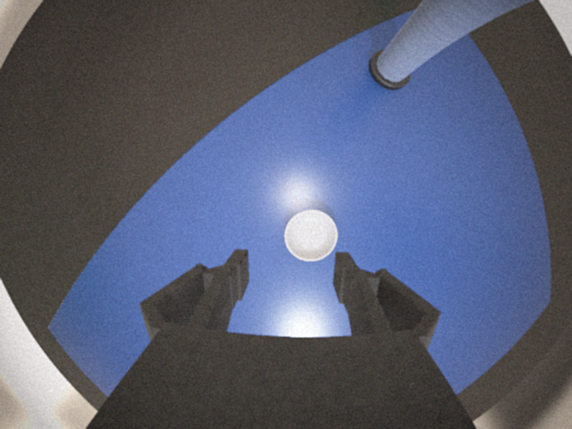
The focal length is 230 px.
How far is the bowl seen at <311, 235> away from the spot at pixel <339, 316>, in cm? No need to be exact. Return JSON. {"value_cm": 20}
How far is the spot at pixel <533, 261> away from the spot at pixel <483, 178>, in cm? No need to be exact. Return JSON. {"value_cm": 42}
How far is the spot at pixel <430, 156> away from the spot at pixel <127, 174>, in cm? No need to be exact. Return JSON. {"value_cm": 161}
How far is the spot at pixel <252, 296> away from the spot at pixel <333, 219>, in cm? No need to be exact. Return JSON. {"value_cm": 23}
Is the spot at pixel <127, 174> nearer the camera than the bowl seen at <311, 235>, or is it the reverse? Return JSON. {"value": "bowl seen at <311, 235>"}
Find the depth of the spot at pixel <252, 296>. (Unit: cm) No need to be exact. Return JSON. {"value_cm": 48}
